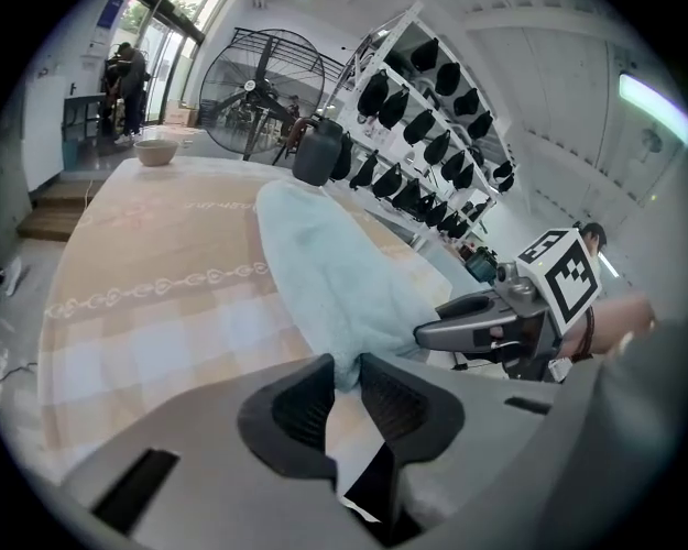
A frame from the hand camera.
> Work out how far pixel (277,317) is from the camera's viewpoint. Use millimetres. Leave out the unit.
147
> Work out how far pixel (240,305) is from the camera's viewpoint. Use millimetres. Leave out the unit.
137
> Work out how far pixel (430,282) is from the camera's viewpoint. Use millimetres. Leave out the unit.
388
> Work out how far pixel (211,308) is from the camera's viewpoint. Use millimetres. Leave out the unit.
120
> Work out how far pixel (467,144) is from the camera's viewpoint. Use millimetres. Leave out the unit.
1098
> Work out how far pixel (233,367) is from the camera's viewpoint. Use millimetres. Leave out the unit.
100
